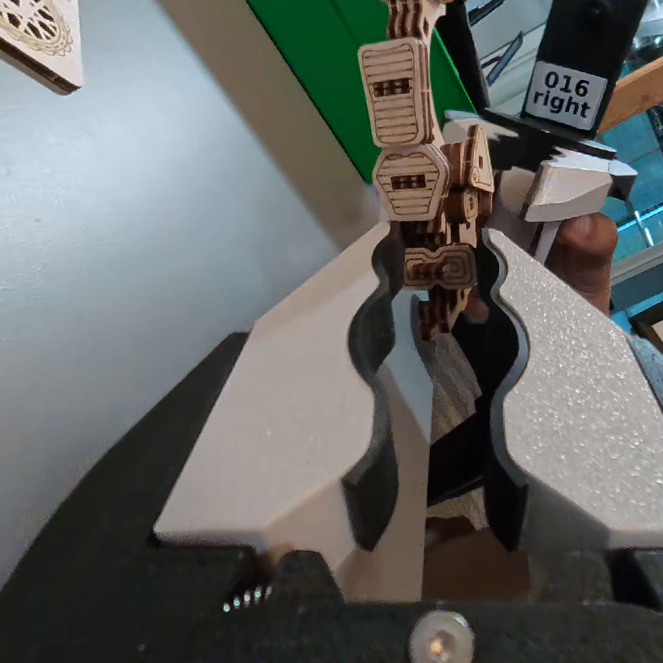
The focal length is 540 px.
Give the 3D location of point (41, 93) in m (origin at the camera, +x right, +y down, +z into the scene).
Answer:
(-0.077, -0.067, 0.166)

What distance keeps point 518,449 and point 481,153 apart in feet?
0.290

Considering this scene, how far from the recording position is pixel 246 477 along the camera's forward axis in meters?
0.076

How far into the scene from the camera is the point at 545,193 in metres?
0.159

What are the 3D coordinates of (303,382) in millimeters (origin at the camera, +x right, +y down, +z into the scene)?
(-3, 7, 88)

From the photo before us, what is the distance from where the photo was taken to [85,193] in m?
0.164

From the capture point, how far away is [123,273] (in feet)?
0.536

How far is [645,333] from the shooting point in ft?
2.322

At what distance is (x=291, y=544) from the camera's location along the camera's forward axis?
69 mm

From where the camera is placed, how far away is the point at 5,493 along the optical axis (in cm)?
11.6

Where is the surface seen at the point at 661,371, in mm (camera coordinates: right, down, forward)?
(53, 7, 78)

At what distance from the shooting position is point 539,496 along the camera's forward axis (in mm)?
67

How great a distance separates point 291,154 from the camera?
1.029 ft
